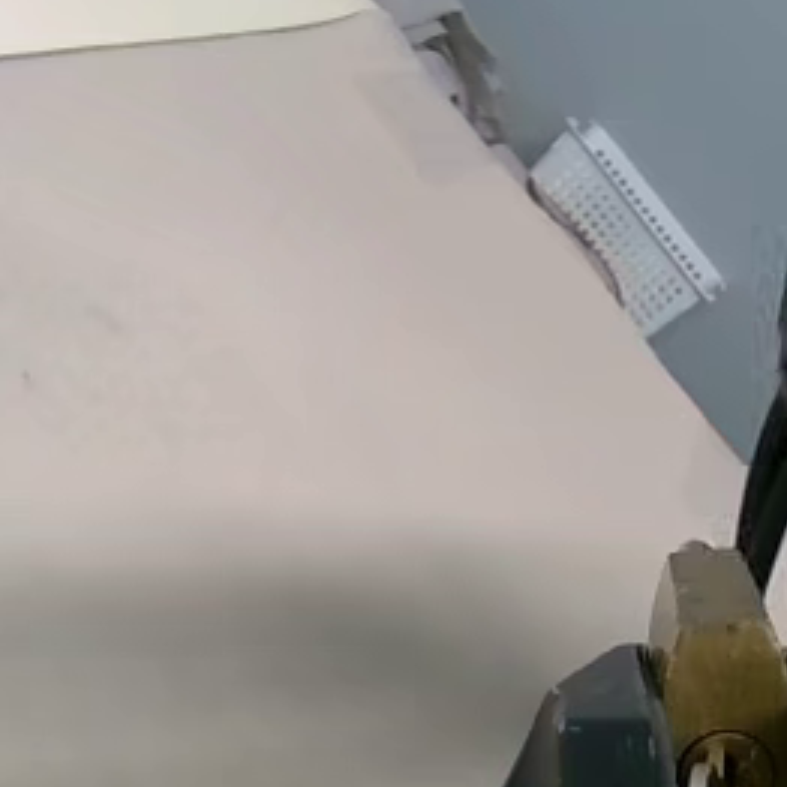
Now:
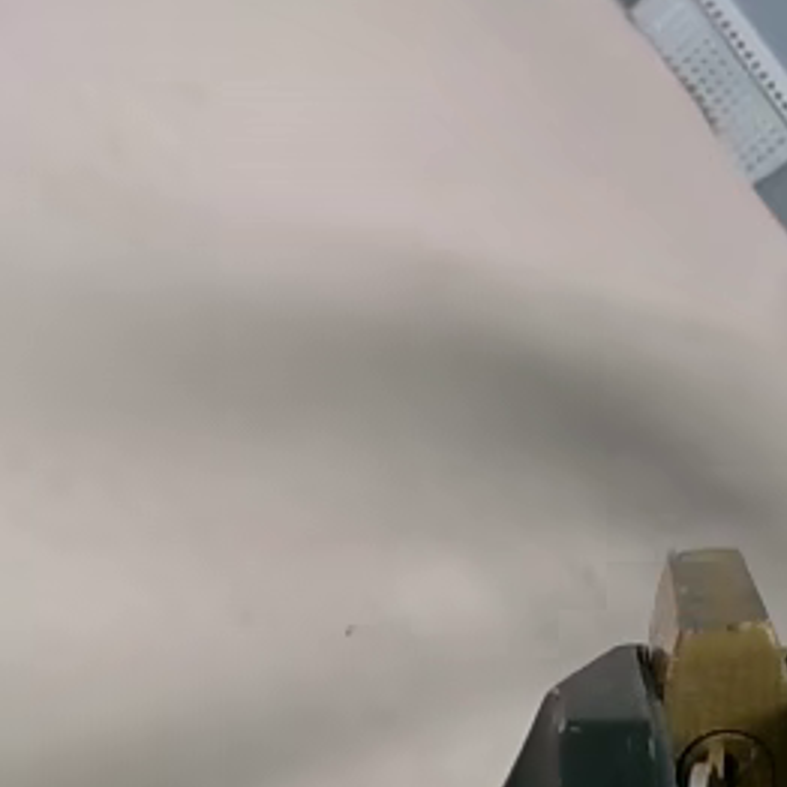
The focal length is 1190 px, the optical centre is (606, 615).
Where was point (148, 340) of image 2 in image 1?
[61, 565]
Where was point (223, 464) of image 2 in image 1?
[136, 685]
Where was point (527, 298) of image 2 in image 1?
[434, 484]
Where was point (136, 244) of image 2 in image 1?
[50, 468]
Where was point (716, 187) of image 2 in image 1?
[615, 355]
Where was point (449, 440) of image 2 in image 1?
[359, 636]
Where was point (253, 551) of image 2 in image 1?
[166, 772]
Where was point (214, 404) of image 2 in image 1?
[127, 623]
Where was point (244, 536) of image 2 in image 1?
[157, 758]
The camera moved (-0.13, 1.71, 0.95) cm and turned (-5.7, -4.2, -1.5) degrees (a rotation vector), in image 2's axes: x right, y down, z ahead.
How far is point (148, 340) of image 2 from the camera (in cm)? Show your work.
Same point in image 1: (61, 565)
Lens distortion: small
With the camera's turn undone = (61, 565) rotated by (5.7, 4.2, 1.5) degrees = (162, 436)
Parallax in y = 436 - 340 = 96 px
Pixels from centre = 436 - 615 = -179 px
Depth = (focal length · move down - pixels from centre · move ahead) / parallax = (1190 · 1.71 - (-179) · 0.95) / 96 = (2034.9 - (-170.05)) / 96 = 2204.95 / 96 = 23.0 cm
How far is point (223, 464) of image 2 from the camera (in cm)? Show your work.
Same point in image 1: (136, 685)
Lens distortion: small
With the camera's turn undone = (136, 685) rotated by (5.7, 4.2, 1.5) degrees = (234, 555)
Parallax in y = 555 - 464 = 91 px
Pixels from centre = 555 - 615 = -60 px
Depth = (focal length · move down - pixels from centre · move ahead) / parallax = (1190 · 1.71 - (-60) · 0.95) / 91 = (2034.9 - (-57)) / 91 = 2091.9 / 91 = 23.0 cm
